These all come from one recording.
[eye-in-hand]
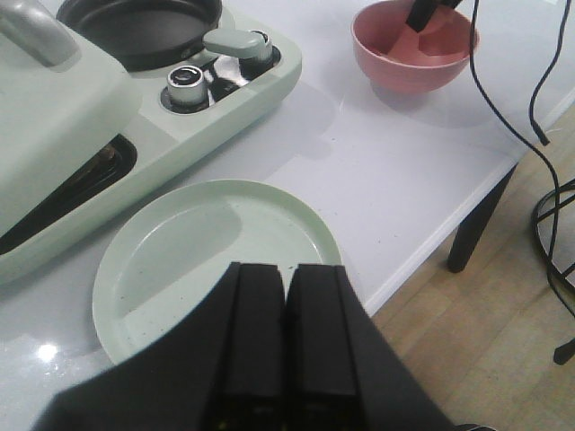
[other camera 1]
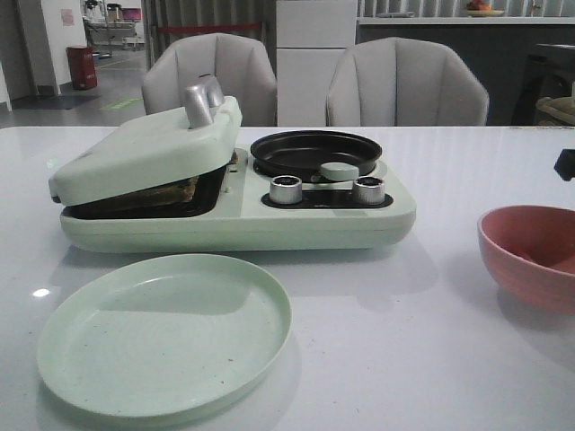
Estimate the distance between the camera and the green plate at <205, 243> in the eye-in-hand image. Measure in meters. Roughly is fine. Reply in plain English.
It's about 0.37 metres away.
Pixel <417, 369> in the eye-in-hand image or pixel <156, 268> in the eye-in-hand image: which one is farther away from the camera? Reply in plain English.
Pixel <417, 369> in the eye-in-hand image, by depth.
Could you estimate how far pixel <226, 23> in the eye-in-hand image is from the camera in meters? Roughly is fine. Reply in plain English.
Estimated at 0.47 metres.
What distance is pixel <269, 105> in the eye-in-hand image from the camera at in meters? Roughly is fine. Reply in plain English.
0.43 metres.
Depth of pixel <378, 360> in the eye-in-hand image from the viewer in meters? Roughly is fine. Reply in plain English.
That's 0.08 metres.
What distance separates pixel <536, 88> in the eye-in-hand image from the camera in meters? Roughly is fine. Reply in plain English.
Roughly 0.50 metres.
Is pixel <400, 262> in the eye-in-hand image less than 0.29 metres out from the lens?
No.
